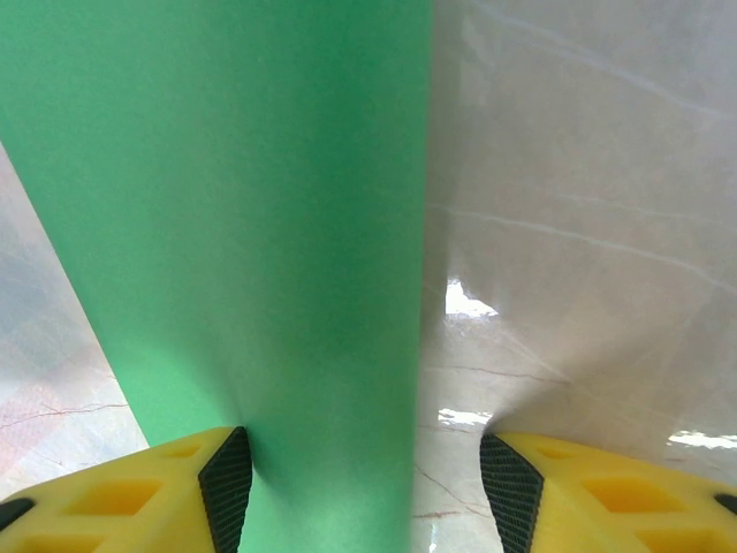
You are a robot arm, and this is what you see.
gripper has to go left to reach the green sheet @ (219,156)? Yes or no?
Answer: yes
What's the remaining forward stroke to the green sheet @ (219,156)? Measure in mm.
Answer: Approximately 6 millimeters.
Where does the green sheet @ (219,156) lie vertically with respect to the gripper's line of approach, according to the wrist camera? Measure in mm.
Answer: That's 58 millimeters up, gripper frame.
